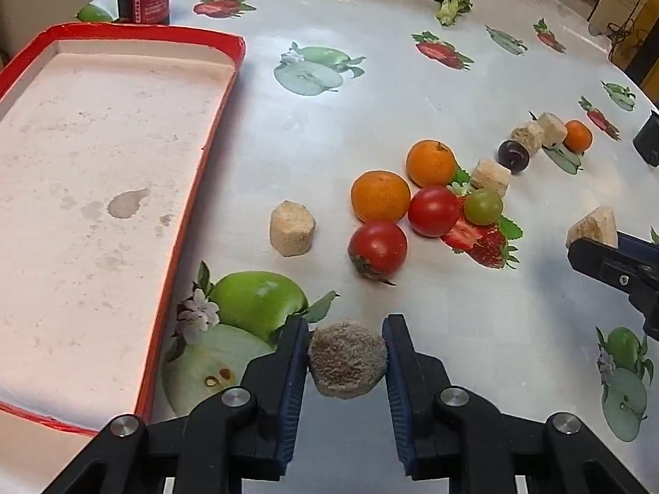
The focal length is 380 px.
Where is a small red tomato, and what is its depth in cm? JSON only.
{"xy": [434, 208], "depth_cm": 21.6}
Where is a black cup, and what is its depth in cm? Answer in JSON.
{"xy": [657, 137], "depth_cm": 38.5}
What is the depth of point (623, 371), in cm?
20.6
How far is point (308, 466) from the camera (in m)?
0.144
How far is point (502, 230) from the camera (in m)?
0.254
